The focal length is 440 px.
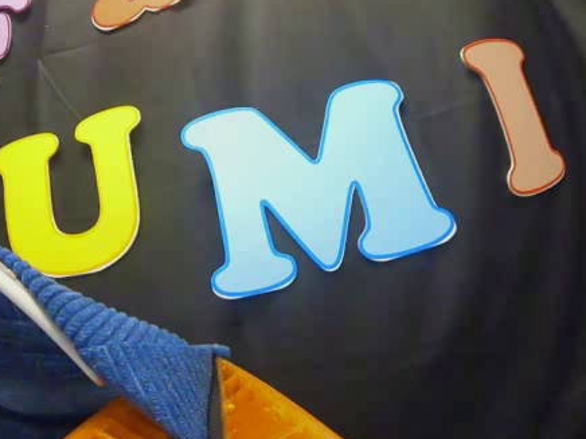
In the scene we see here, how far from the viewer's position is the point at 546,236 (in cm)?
59.2

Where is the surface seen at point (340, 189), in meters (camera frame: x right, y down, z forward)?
(0.068, -0.045, 0.601)

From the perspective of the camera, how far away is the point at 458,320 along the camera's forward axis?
0.571 meters

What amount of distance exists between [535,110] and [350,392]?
0.559m

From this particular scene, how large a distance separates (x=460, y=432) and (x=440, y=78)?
633 mm

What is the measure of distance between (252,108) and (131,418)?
603 mm

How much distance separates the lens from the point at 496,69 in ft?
2.046

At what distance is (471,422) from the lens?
566mm

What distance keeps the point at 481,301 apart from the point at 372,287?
0.171m

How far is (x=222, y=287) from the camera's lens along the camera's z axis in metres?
0.574

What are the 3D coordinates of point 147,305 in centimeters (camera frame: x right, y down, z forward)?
(-20.0, 14.3, 57.4)

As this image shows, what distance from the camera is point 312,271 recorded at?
58.0 cm

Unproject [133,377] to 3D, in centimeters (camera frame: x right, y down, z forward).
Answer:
(-3.8, 4.8, 9.9)

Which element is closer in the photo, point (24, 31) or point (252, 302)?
point (252, 302)

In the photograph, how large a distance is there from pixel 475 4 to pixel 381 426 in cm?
79.9

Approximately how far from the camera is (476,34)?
2.112ft

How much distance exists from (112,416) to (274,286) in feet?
1.567

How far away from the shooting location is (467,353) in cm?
56.7

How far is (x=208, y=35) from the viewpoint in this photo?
0.678 m
